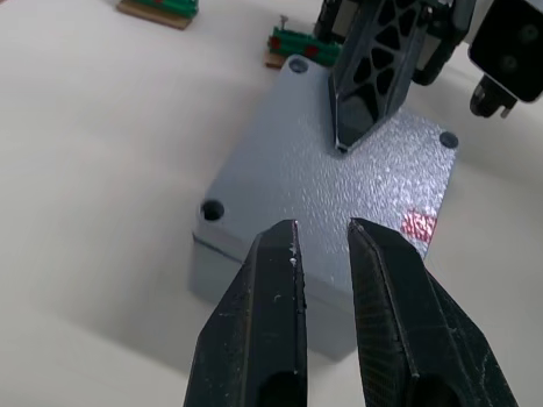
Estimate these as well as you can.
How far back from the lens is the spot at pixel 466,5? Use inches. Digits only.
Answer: 7.3
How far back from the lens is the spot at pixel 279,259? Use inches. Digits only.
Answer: 3.0
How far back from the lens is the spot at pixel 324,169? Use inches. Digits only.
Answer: 6.1
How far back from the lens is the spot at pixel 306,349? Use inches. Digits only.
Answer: 2.4
